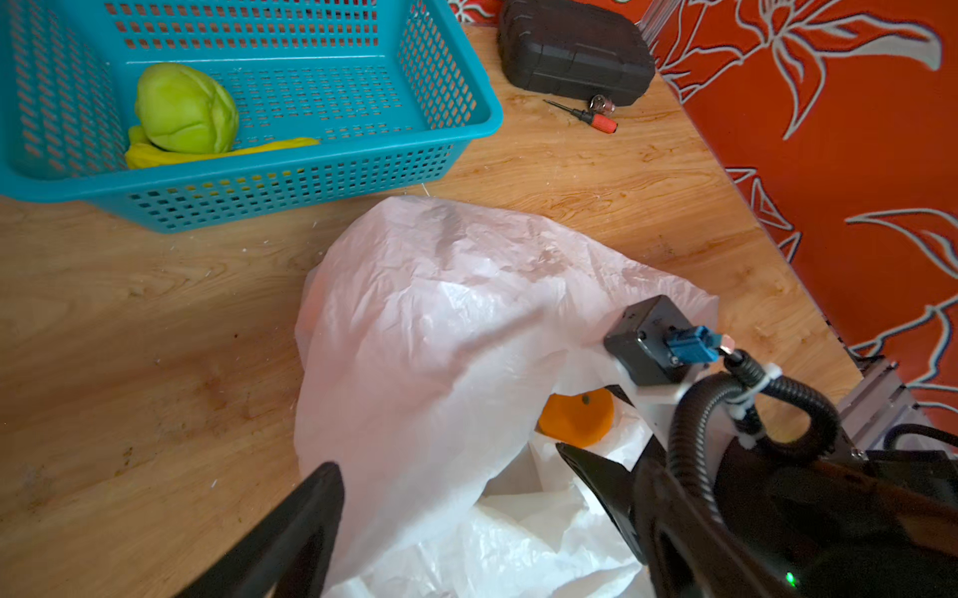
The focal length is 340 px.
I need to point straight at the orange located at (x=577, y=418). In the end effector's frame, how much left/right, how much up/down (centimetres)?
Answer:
It's 8.5 cm right and 15.0 cm down.
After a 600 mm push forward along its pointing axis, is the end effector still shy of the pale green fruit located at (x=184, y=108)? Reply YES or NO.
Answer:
NO.
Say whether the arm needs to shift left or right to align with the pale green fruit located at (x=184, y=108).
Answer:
Confirmed: left.
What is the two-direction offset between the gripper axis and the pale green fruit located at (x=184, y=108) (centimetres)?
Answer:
Shift 25.0 cm left and 8.7 cm up.
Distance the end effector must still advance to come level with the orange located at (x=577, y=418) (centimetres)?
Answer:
About 16.3 cm, forward only.
